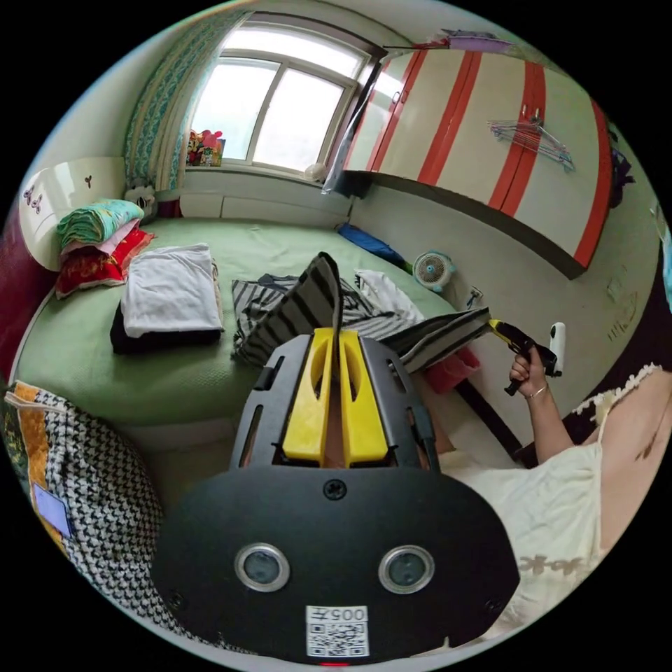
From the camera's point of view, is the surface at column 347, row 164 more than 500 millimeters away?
Yes.
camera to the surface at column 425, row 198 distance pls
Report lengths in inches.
About 44.0 inches.
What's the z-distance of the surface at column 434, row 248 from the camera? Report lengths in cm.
About 120.7 centimeters.
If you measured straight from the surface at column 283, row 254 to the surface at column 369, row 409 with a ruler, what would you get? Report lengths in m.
About 0.979 meters.
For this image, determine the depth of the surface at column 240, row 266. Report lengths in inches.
About 26.6 inches.
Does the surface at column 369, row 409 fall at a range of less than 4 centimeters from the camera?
No.
